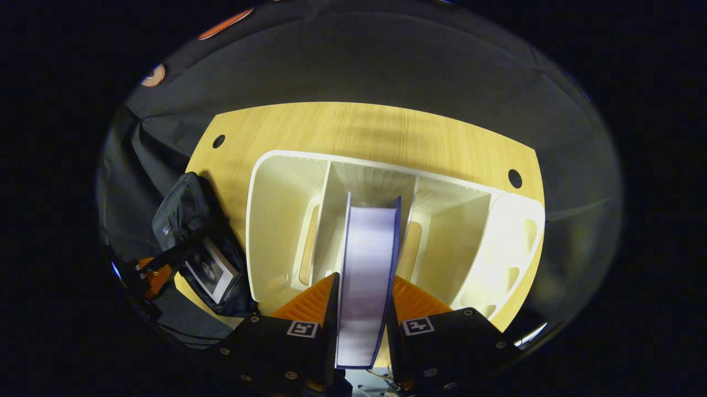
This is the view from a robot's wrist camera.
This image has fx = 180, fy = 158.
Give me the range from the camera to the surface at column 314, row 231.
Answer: 31.1 centimetres
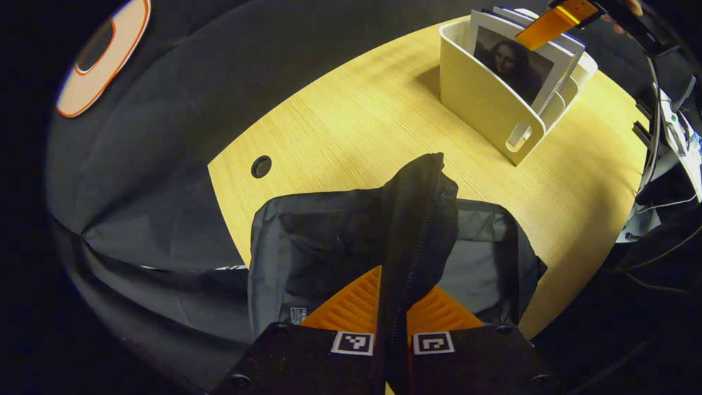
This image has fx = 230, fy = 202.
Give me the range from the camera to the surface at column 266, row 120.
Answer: 51.5 centimetres
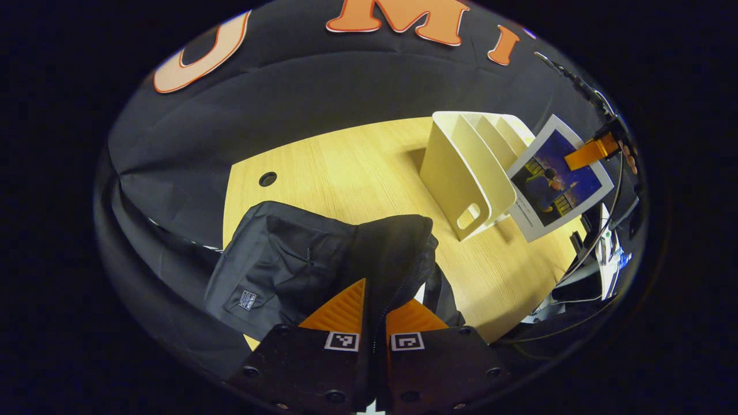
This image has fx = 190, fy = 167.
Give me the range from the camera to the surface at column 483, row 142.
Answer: 29.1 centimetres
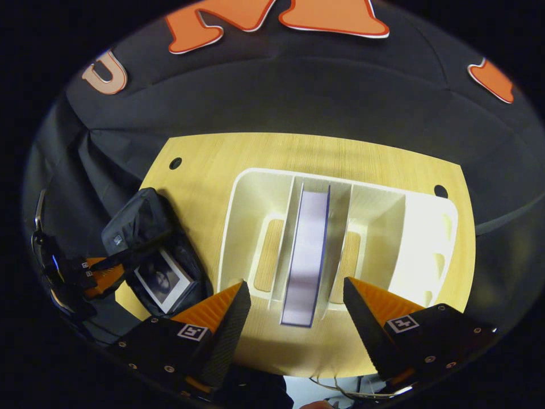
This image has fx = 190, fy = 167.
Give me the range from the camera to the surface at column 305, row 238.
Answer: 15.8 centimetres
